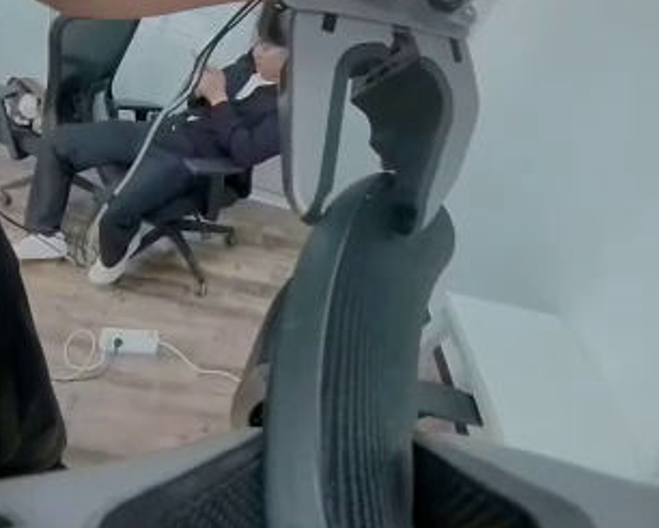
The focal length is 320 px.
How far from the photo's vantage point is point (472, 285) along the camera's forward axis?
1700mm

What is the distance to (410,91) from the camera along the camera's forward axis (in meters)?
0.192

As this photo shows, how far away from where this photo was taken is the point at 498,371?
76.9 cm

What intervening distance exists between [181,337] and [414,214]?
141.3cm

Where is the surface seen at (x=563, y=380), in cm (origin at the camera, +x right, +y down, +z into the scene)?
(74.9, 37.5, 85.6)

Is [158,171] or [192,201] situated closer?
[158,171]

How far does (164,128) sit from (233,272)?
2.638 ft

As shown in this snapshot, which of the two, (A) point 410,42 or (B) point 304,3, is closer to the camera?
(B) point 304,3

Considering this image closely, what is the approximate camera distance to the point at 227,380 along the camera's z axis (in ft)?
4.311

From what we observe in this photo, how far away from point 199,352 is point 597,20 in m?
2.413

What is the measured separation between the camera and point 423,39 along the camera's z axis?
0.158m

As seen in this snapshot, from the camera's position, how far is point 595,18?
3.433ft

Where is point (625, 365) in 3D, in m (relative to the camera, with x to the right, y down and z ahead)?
(1.060, 0.361, 0.867)

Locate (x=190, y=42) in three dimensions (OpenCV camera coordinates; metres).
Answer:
(-0.895, -1.398, 1.773)

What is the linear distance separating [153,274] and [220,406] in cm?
73.1

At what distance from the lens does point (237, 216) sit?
6.753 feet

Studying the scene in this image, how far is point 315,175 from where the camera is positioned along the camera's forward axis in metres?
0.177

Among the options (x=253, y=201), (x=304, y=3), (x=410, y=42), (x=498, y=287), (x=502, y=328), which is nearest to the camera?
(x=304, y=3)

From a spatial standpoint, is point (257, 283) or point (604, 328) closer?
point (604, 328)

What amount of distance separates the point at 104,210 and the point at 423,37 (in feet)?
3.658

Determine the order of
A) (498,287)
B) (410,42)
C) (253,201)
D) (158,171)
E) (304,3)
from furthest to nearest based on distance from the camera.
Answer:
(253,201)
(498,287)
(158,171)
(410,42)
(304,3)

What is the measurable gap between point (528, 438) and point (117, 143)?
5.603 ft

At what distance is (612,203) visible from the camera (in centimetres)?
100.0
